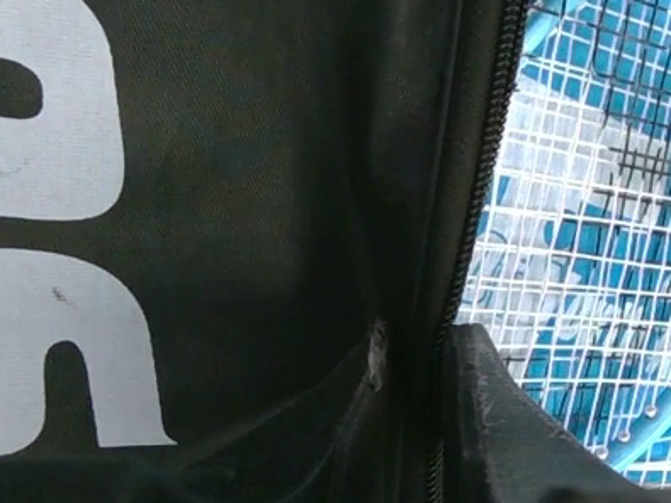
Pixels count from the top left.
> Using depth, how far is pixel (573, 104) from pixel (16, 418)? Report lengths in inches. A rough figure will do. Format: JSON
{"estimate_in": 6}
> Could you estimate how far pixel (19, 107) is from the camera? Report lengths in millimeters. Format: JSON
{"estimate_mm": 143}
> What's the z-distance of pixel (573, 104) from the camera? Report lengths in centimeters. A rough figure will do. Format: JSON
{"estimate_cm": 18}
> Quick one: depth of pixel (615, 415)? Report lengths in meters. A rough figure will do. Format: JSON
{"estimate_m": 0.22}
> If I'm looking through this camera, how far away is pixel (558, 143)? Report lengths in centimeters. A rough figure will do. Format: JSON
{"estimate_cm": 18}
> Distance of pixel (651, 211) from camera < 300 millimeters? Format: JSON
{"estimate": true}
